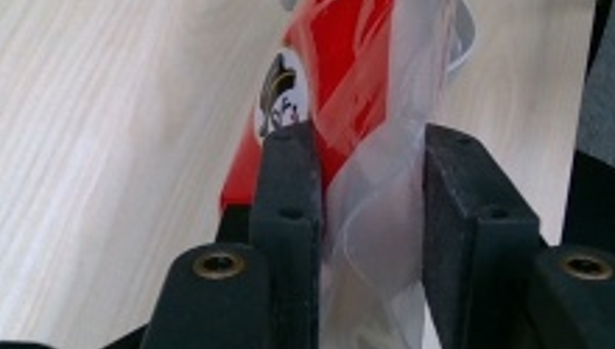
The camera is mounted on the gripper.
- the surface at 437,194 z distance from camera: 96 millimeters
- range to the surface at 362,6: 117 millimeters
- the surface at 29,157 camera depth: 344 millimeters
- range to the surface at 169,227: 339 millimeters
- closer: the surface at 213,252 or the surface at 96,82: the surface at 213,252
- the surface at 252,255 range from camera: 79 millimeters
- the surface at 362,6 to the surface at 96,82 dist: 284 millimeters
